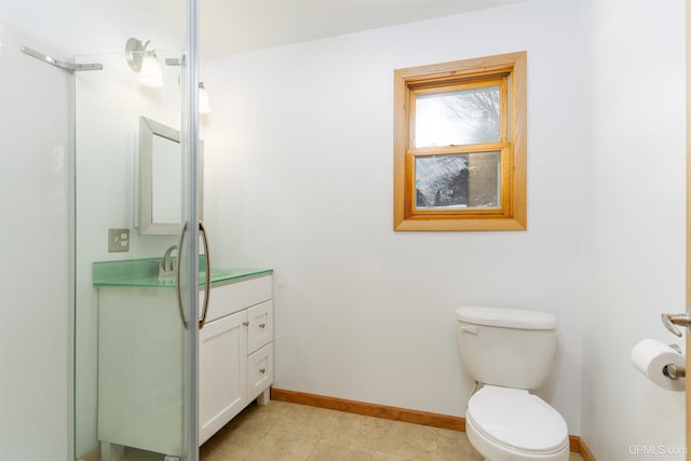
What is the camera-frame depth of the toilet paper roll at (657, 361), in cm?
86.0
